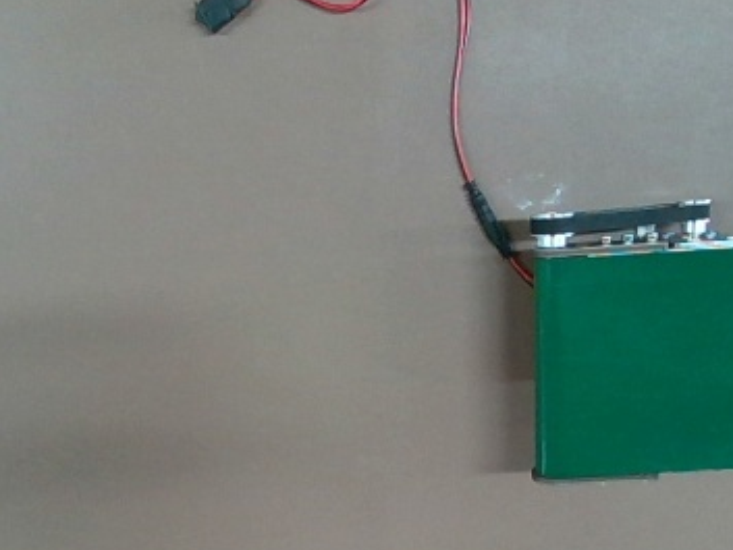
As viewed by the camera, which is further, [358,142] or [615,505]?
[615,505]

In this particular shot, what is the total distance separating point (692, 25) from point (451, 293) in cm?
23.7

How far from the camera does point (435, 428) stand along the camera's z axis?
604 millimetres

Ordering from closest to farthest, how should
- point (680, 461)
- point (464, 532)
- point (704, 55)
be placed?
1. point (680, 461)
2. point (704, 55)
3. point (464, 532)

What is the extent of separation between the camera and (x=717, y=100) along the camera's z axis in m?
0.578

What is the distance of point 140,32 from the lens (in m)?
0.554

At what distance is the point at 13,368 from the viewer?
0.583m

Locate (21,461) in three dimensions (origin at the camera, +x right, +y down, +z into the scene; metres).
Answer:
(-0.268, 0.144, 0.594)

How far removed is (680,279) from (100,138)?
0.397 metres

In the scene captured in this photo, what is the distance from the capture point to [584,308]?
0.525 metres

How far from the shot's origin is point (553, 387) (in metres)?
0.532

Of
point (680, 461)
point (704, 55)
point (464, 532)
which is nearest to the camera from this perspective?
point (680, 461)

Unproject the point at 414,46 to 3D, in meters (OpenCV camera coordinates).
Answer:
(0.031, -0.152, 0.564)

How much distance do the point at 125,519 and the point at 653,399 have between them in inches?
15.65

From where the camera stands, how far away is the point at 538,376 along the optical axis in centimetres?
53.5

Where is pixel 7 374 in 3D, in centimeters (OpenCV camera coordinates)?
(-27.2, 7.5, 58.4)

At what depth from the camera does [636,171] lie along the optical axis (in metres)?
0.582

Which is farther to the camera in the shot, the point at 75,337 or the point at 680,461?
the point at 75,337

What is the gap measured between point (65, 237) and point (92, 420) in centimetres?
13.9

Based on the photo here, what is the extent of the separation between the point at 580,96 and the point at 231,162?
0.243 m

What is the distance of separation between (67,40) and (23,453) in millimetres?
306

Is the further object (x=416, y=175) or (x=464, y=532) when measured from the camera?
(x=464, y=532)

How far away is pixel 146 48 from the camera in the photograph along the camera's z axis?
0.556 metres
